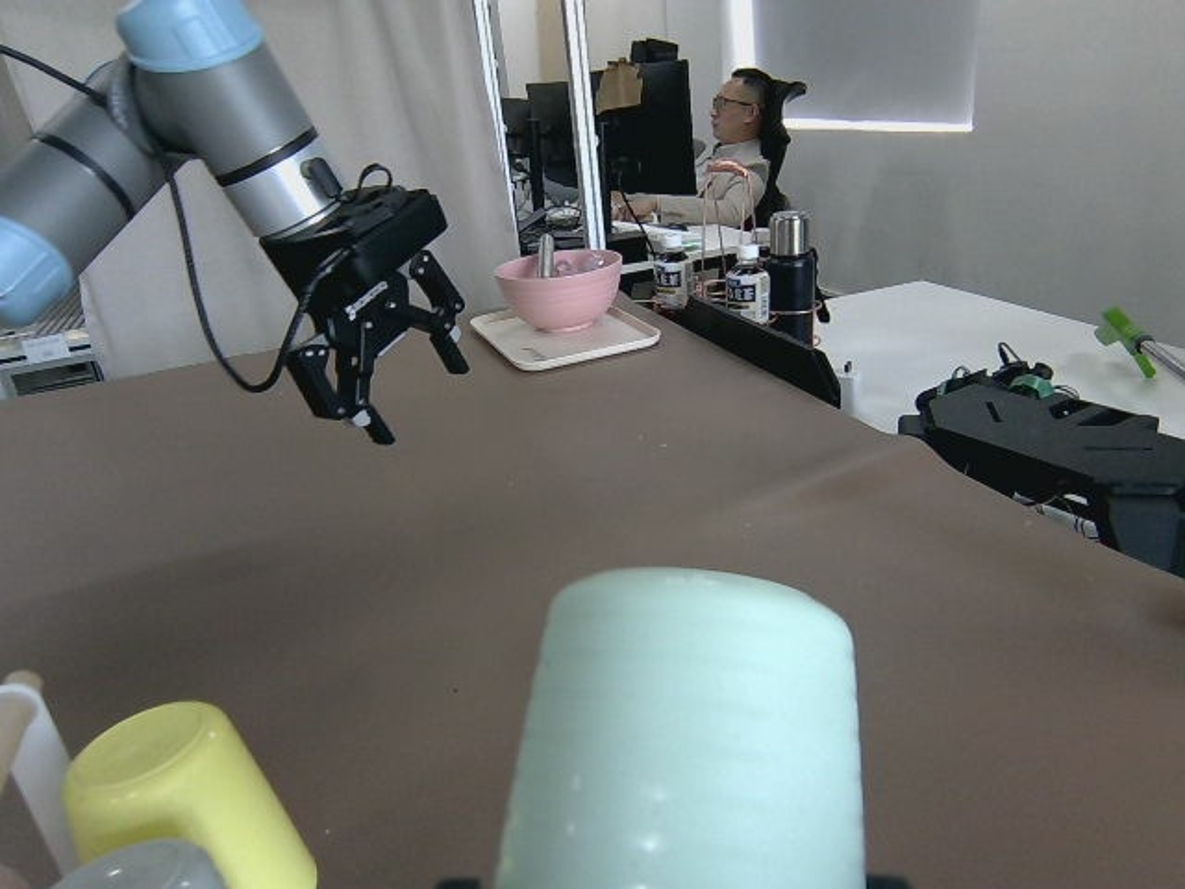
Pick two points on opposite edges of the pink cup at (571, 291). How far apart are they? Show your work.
True size ≈ 17.3 cm
Edges: (502, 291), (617, 291)
Size in the image = 617 − 502 = 115 px
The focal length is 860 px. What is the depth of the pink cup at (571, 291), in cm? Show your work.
Depth = focal length × true size ÷ size in the image = 860 × 17.3 ÷ 115 = 129.4 cm
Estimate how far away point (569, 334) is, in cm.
128.0
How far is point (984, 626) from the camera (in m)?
0.568
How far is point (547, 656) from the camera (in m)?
0.141
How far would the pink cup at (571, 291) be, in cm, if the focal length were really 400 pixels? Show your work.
Depth = focal length × true size ÷ size in the image = 400 × 17.3 ÷ 115 = 60.2 cm
